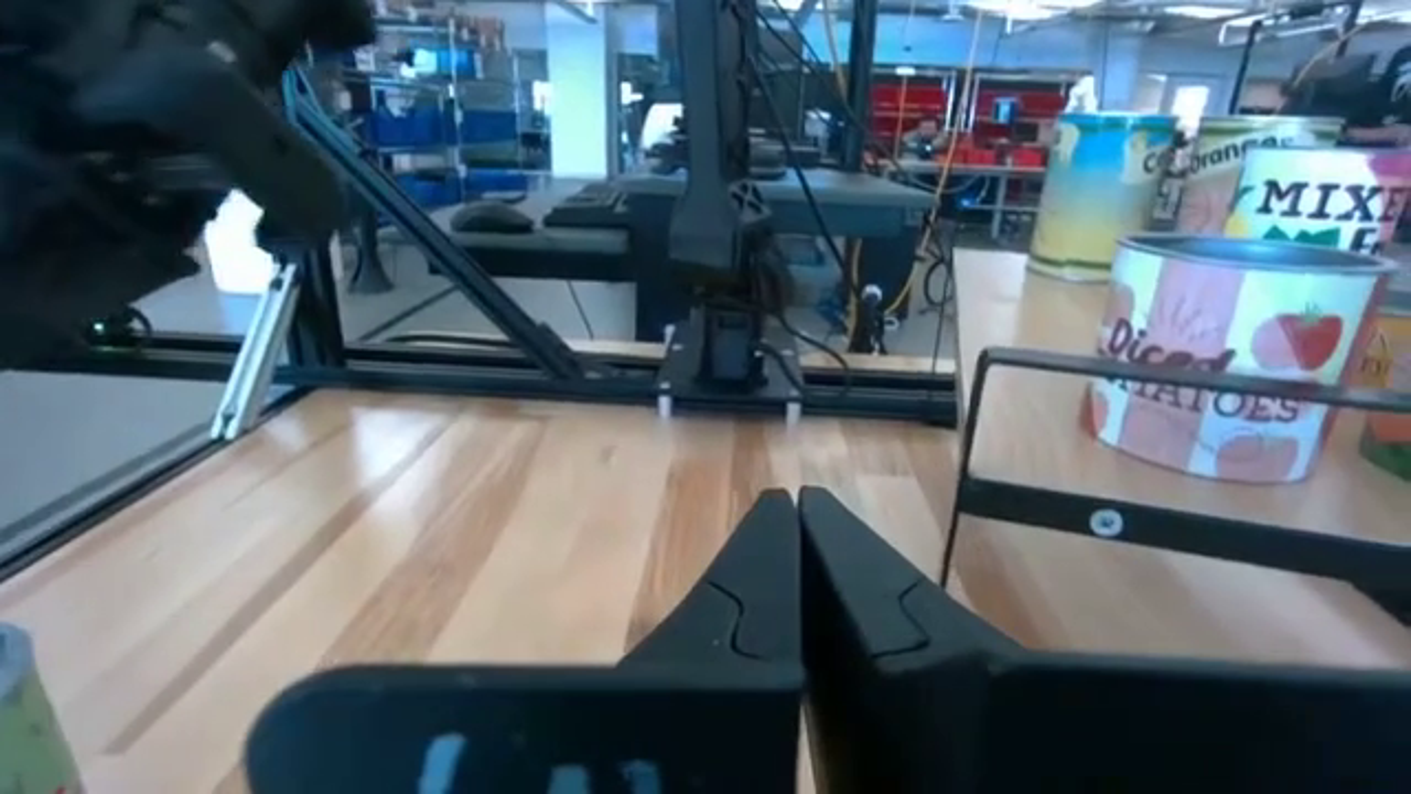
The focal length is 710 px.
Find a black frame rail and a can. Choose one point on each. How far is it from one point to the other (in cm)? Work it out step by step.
Black frame rail: pixel (1359, 561), depth ~ 16.6 cm
Can: pixel (1110, 155), depth ~ 42.3 cm
Difference in the image plane ~ 20.4 cm
Depth difference = 42.3 - 16.6 = 25.7 cm
Distance = sqrt(difference in the image plane**2 + depth difference**2) = sqrt(20.4**2 + 25.7**2) = 32.8 cm
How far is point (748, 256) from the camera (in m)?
0.557
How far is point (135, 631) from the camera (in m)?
0.330
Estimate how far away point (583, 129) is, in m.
4.288
